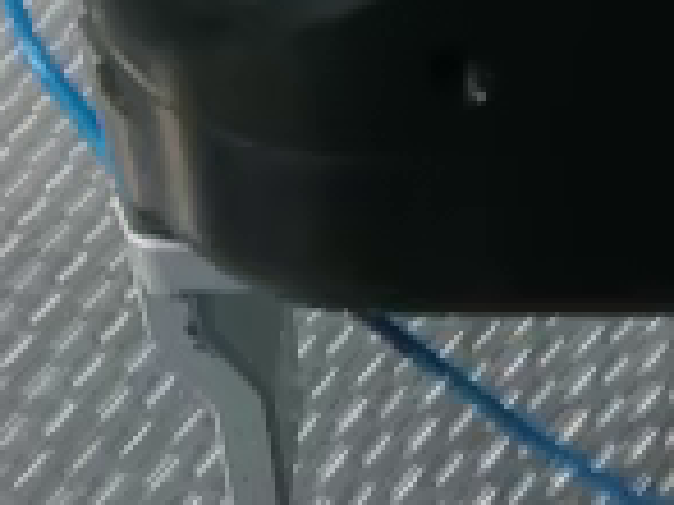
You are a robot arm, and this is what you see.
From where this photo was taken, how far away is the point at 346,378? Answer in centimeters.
Roughly 38.8 centimeters
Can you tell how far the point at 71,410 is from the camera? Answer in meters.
Roughly 0.366 meters
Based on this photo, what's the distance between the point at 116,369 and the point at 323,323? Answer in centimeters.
Roughly 6.2 centimeters
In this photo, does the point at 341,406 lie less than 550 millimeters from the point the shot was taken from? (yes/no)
Yes
